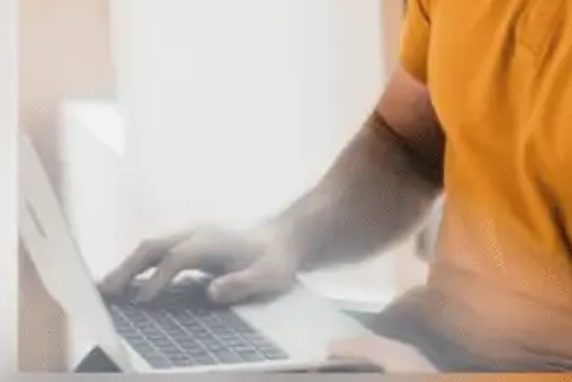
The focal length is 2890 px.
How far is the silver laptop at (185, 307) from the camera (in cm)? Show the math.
Edges: (20, 178), (377, 371)
True size ≈ 33.3 cm
Size in the image = sqrt((377 - 20)^2 + (371 - 178)^2) = 406 px
Distance = focal length * true size / size in the image = 2890 * 33.3 / 406 = 237.0 cm
